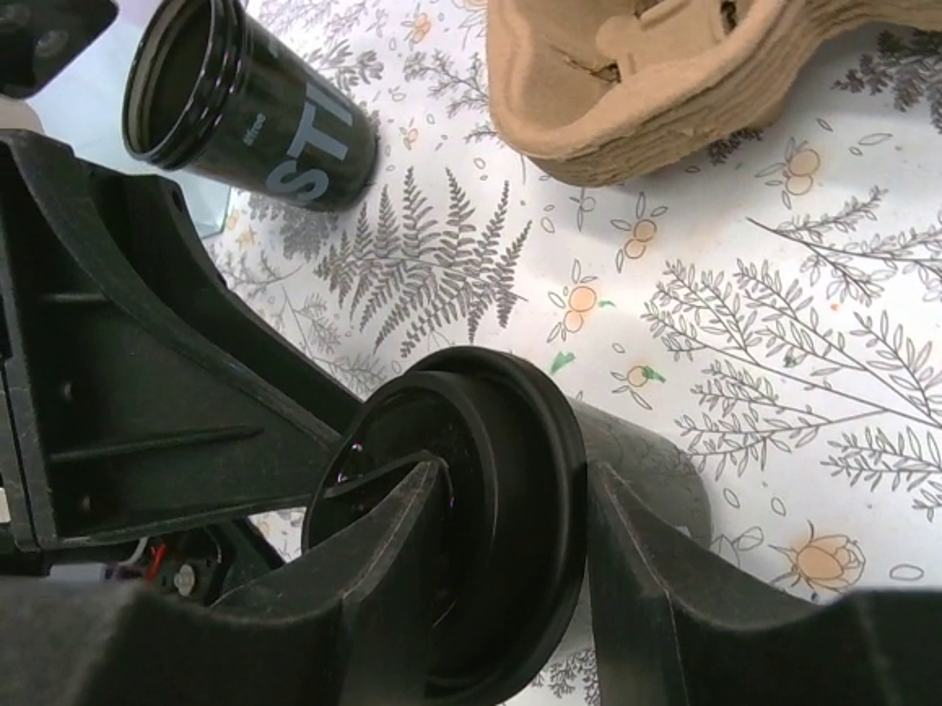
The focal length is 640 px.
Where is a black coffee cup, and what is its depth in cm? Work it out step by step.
Position in the image: (225, 106)
Opposite edges: (234, 185), (274, 37)
Span in pixels = sqrt((274 - 234)^2 + (185 - 37)^2) = 153 px
Actual span: about 7.2 cm
Depth = focal length * actual span / span in pixels = 640 * 7.2 / 153 = 30.1 cm
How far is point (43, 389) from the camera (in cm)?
15.5
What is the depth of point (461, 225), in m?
0.315
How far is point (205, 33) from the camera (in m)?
0.316
